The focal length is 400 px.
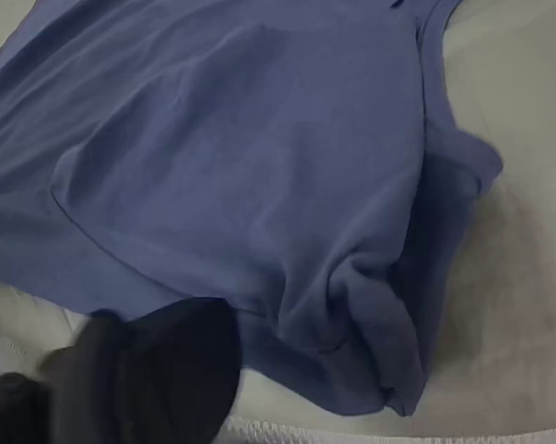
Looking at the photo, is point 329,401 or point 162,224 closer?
point 329,401

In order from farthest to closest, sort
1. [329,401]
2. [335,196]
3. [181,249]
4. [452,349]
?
[181,249]
[335,196]
[329,401]
[452,349]

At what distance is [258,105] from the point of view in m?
0.27

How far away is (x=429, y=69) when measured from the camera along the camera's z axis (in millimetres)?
192

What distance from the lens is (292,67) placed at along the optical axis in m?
0.27

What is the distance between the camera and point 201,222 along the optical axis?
0.785ft

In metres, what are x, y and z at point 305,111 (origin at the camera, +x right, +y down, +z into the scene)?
(0.016, -0.069, 0.248)

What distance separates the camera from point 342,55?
0.23m

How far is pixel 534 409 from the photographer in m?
0.11

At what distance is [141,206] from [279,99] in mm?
117

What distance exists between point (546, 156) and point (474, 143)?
0.114ft

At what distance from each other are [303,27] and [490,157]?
0.15 m

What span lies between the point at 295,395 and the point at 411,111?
154mm

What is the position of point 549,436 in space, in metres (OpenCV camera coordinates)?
(0.085, 0.084, 0.110)

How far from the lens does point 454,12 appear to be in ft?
0.69

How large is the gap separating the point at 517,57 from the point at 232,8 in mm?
217

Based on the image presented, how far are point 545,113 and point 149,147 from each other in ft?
0.82

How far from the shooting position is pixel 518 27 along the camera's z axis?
0.19 metres

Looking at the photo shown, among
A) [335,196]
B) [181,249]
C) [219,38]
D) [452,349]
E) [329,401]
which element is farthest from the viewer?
[219,38]

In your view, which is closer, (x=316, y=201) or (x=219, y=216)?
(x=316, y=201)

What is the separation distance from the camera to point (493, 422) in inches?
4.69

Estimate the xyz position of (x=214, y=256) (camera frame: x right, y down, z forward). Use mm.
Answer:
(-35, 20, 223)

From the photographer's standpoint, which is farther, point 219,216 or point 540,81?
point 219,216
